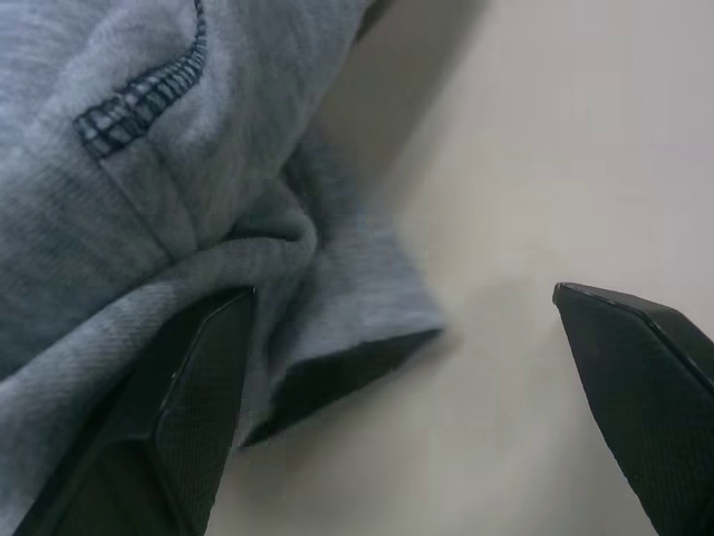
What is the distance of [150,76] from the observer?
6.7cm

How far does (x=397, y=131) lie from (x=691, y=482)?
0.366ft

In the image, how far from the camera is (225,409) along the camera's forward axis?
7.7cm

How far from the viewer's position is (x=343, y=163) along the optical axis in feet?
0.447

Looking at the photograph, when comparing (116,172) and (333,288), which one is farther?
(333,288)

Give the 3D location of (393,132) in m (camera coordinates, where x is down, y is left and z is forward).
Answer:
(-0.043, -0.011, 0.138)

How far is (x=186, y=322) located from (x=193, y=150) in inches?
1.08

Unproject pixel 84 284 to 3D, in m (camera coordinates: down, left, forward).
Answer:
(0.002, 0.040, 0.064)

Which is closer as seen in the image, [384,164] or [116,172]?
[116,172]

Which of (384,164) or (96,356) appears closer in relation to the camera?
(96,356)

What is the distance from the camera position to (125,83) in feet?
0.212

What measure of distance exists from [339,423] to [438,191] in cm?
7.1

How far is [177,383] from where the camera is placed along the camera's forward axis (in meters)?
0.061

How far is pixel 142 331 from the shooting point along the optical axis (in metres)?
0.067

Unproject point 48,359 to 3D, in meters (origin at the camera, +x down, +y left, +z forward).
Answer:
(0.013, 0.043, 0.061)

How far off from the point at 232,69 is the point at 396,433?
0.093 m

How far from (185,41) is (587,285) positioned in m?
0.092

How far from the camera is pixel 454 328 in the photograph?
4.56 inches

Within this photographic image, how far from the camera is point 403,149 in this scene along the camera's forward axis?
13.6 cm

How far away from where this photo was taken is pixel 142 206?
65mm

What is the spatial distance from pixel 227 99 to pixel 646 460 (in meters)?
0.091
